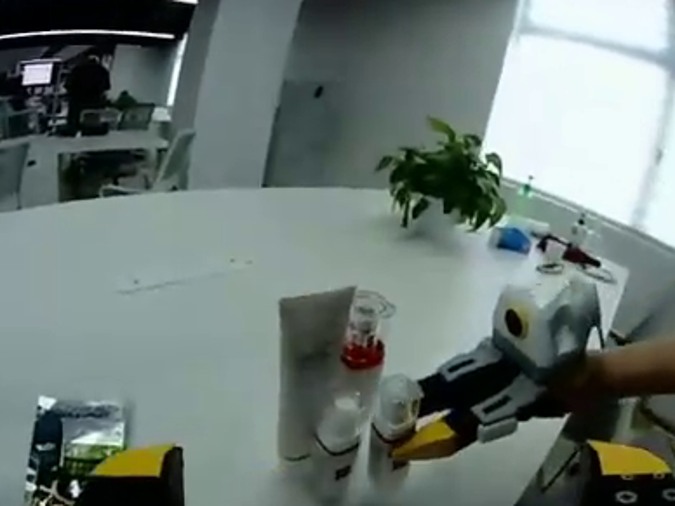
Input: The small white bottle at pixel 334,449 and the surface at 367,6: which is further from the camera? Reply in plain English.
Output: I'd go with the surface at 367,6.
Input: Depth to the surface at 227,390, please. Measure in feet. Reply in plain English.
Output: Close to 1.3 feet.
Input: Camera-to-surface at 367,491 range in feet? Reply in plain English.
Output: The camera is 0.9 feet from the surface at 367,491.
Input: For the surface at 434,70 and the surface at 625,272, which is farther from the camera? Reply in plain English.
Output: The surface at 434,70 sits farther back.
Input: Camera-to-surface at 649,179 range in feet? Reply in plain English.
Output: Its depth is about 5.4 feet.
